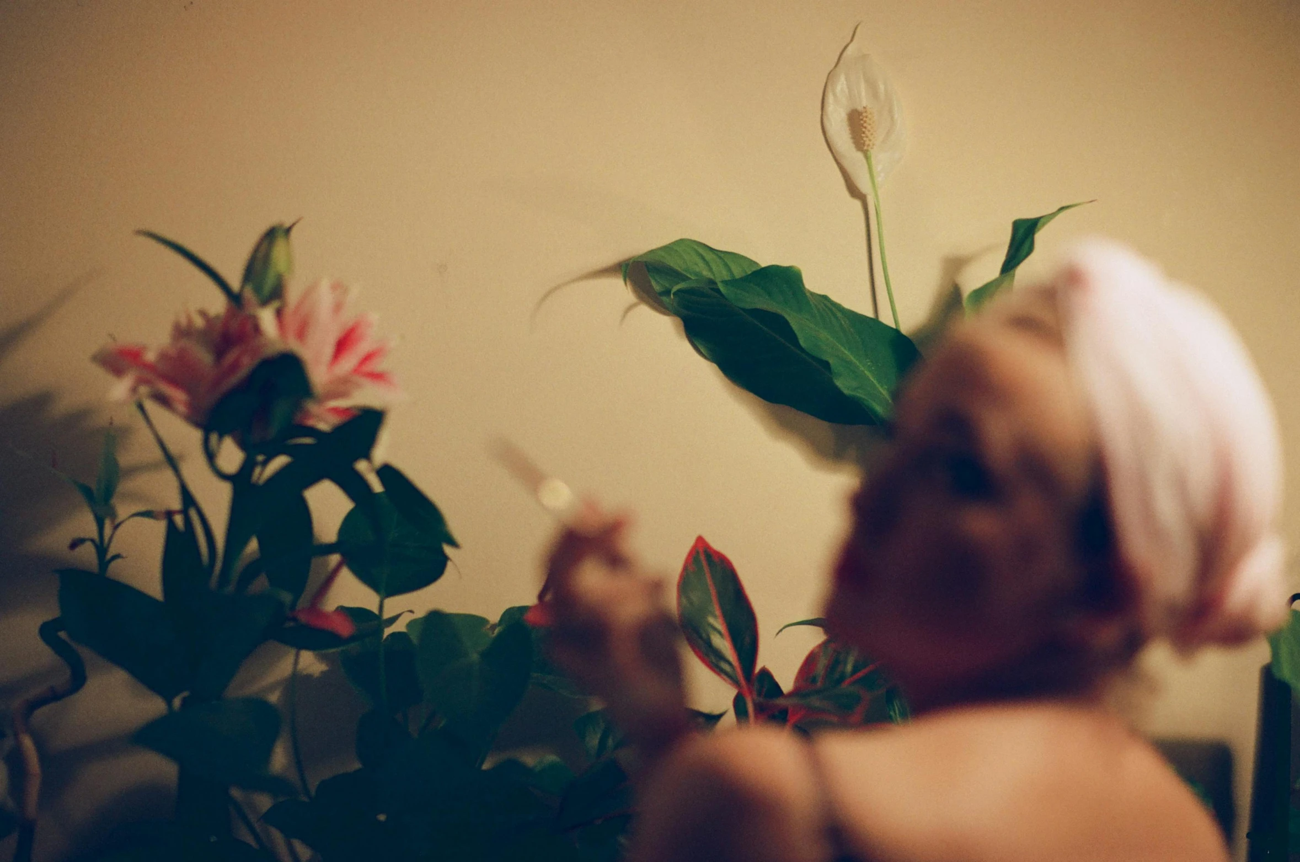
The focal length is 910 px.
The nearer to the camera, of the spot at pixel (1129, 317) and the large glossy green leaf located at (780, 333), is the spot at pixel (1129, 317).
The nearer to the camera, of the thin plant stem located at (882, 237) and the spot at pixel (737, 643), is the spot at pixel (737, 643).
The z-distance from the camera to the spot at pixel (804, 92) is 62.2 cm.
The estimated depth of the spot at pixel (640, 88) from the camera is 59.3 cm.
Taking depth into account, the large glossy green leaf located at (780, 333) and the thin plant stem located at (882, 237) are 11.8 cm apart.
